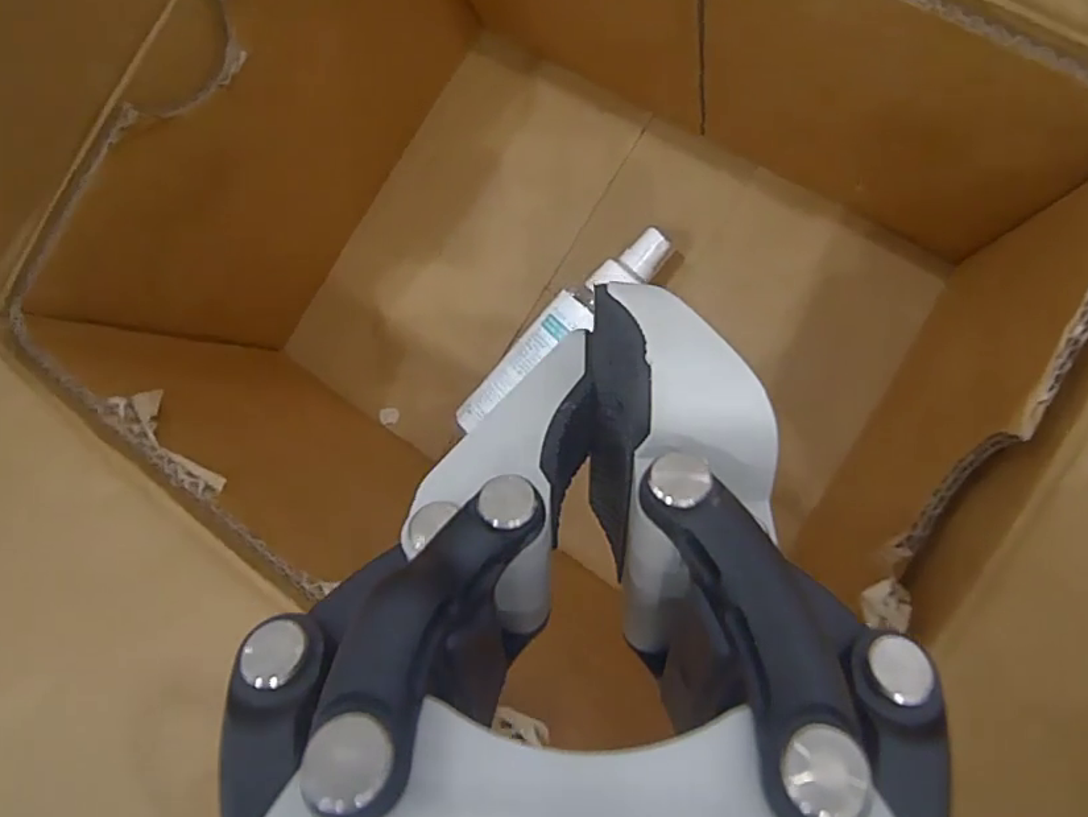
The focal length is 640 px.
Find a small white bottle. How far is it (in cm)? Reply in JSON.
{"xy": [569, 313], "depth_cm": 29.9}
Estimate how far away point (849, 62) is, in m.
0.207
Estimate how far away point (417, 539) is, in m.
0.084
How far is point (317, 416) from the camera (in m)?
0.296
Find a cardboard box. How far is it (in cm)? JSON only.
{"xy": [194, 52], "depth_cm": 22.3}
